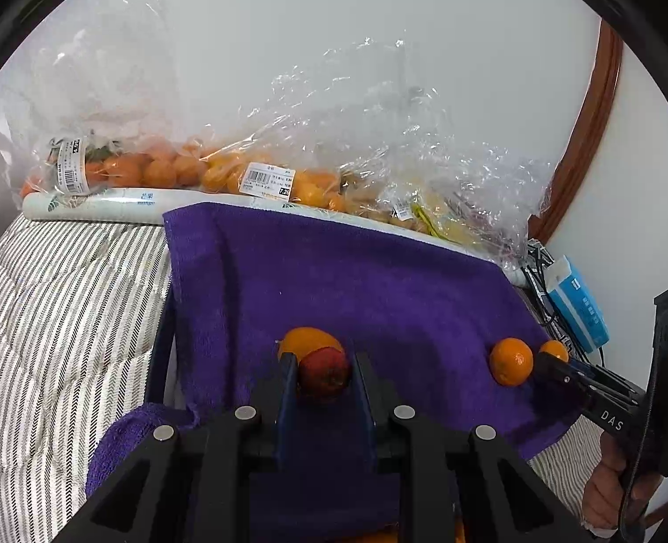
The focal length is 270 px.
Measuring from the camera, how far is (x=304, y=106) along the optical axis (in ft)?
0.879

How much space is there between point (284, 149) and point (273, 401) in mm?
277

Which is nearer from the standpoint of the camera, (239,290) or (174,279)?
(174,279)

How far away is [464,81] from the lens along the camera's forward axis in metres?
0.314

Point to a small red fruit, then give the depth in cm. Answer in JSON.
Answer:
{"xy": [324, 373], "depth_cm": 11.0}

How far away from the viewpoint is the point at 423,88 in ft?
1.028

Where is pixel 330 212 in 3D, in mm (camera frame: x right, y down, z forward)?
(-3, -55, 248)

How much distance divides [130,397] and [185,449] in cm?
8.0

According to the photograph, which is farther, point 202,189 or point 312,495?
point 202,189

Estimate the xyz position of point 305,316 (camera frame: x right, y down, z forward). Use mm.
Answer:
(-20, 30, 182)

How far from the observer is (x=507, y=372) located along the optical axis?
0.177 m

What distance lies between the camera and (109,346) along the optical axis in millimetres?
117

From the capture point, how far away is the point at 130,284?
155mm

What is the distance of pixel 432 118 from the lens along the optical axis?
32.1 cm

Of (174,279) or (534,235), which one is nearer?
(174,279)

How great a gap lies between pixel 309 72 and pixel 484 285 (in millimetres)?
315

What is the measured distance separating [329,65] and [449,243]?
0.817ft

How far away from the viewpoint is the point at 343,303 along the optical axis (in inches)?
8.01
